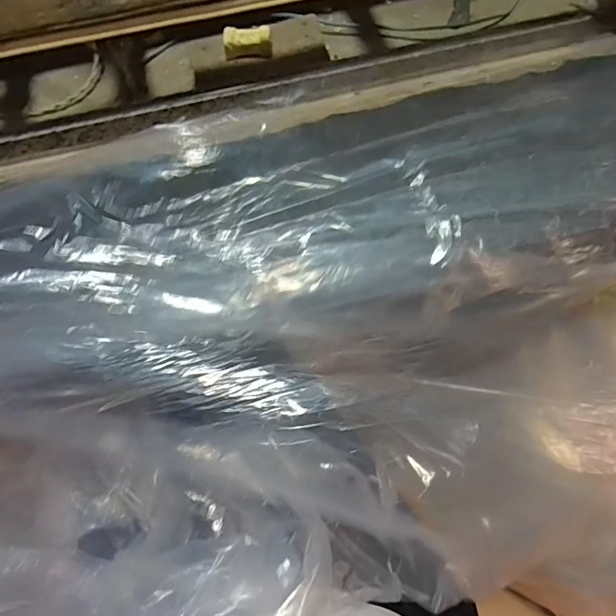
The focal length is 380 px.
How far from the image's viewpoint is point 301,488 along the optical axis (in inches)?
15.11

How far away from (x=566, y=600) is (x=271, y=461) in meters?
0.710

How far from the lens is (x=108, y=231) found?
1.001 feet

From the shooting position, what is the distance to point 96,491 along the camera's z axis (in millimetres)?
404

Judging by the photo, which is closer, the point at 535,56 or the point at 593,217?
the point at 593,217

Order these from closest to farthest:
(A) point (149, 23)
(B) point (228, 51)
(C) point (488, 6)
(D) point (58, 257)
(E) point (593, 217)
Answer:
(D) point (58, 257)
(A) point (149, 23)
(E) point (593, 217)
(B) point (228, 51)
(C) point (488, 6)

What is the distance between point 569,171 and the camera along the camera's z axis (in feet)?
1.237

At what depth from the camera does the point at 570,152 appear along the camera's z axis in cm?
37.8

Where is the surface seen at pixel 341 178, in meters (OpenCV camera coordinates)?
(0.033, -0.128, 0.382)

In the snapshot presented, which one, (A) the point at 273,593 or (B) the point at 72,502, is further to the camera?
(B) the point at 72,502

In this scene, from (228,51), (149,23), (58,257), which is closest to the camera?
(58,257)

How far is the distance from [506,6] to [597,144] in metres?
0.212

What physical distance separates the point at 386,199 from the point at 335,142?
8.5 centimetres

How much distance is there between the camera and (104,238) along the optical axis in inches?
11.90

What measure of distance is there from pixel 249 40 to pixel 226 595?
518 millimetres

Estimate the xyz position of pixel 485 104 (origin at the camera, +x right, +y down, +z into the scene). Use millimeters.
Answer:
(183, -210, 400)

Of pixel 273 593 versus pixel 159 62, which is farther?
pixel 159 62

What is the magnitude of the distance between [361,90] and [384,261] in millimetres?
213

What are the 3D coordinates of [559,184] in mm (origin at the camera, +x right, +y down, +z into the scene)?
(243, -119, 372)

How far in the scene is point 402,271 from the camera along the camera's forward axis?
1.132ft

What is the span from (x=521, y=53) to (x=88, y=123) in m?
0.458

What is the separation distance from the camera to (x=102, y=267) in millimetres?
288

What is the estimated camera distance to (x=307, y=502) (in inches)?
14.82
